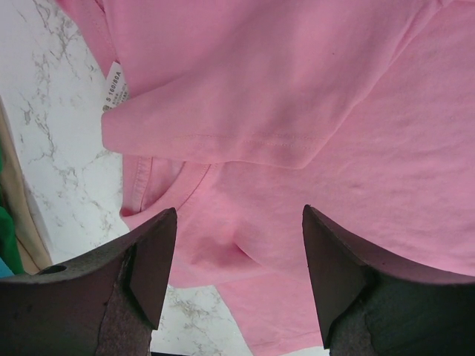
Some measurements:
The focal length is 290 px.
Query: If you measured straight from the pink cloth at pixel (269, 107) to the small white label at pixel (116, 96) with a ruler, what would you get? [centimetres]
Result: approximately 11.3 centimetres
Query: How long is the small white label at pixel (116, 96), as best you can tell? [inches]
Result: approximately 1.2 inches
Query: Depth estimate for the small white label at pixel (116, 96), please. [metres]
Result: approximately 0.212 metres
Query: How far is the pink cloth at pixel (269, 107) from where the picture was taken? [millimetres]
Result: approximately 201 millimetres
